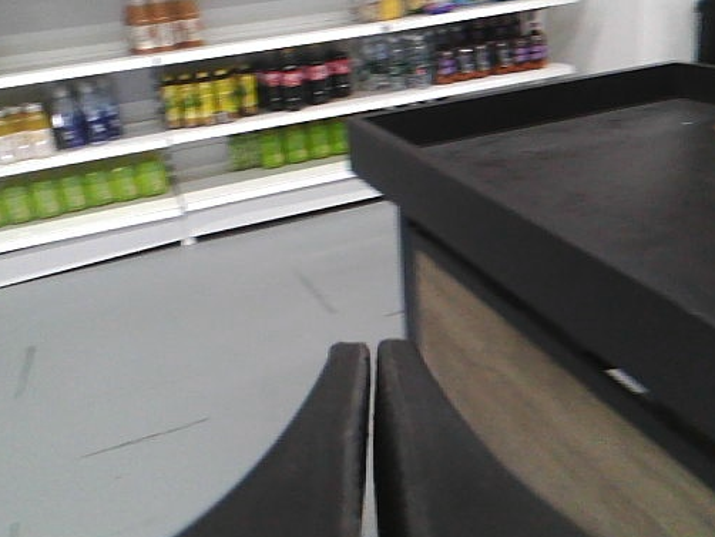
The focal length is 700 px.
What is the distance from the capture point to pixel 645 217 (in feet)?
2.88

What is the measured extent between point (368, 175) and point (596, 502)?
1.908 ft

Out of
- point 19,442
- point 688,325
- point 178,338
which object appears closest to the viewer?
point 688,325

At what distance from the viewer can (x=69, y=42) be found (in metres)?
2.75

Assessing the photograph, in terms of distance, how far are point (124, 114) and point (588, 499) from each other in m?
2.55

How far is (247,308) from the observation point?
226.7 cm

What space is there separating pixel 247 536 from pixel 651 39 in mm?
3202

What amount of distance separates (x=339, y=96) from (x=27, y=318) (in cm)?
149.5

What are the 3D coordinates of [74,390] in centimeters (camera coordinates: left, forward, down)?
(75.7, 194.3, 32.6)

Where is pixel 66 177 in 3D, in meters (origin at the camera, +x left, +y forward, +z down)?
(1.128, 2.743, -0.355)

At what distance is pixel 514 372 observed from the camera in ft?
3.24

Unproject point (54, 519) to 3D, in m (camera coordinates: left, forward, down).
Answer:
(0.622, 1.513, 0.513)

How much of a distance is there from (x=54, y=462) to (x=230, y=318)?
0.68 meters

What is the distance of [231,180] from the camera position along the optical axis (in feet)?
9.88

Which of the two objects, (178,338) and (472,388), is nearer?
(472,388)

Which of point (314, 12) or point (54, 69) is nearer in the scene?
point (54, 69)

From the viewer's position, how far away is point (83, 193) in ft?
9.15

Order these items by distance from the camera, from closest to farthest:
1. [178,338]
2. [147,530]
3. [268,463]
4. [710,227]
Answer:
[268,463], [710,227], [147,530], [178,338]

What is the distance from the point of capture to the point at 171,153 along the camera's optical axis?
3028 millimetres

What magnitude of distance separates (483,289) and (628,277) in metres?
0.43

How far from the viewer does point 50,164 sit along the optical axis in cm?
257.8

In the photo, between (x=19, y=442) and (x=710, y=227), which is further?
(x=19, y=442)

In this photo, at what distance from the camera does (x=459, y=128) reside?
4.192 ft
